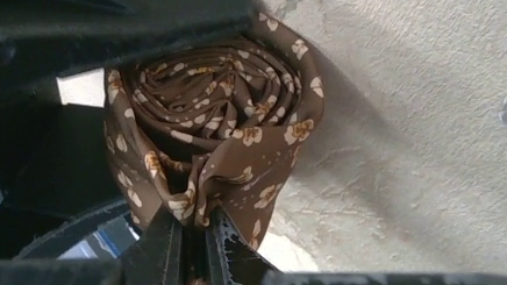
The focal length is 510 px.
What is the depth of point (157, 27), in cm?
14.5
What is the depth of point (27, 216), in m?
0.17
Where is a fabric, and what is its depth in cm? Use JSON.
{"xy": [214, 106], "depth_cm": 14.7}
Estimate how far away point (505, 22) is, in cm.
11.0
